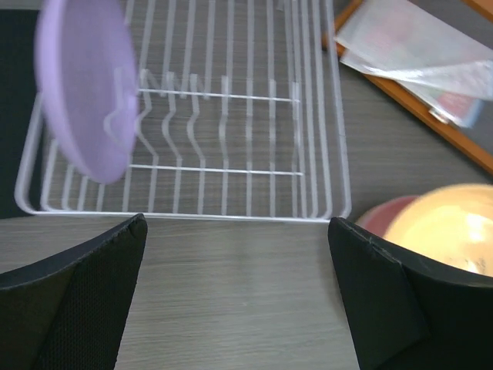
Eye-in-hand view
Projected onto the approach axis, the distance from the fingertips to the lilac plate at (85, 58) comes to 0.180m.
The Euclidean distance from the gripper fingertips to the rack at (240, 122) is 0.305m.
To line the gripper up with the lilac plate at (85, 58), it needs to move 0.140m left.
